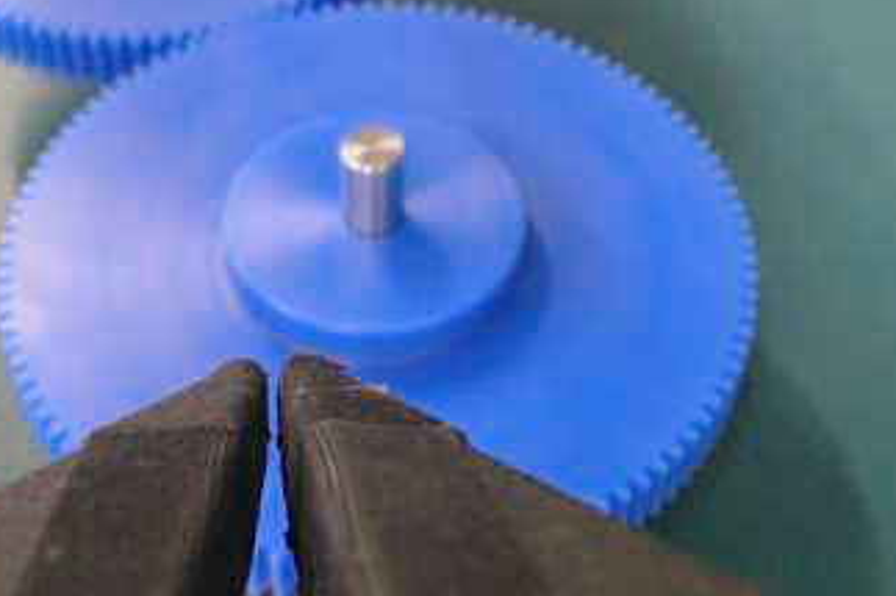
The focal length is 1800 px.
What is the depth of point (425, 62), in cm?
39.0
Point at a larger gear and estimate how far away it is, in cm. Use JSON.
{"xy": [595, 336], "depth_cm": 34.2}
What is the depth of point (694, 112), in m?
0.450
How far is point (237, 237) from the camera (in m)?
0.349
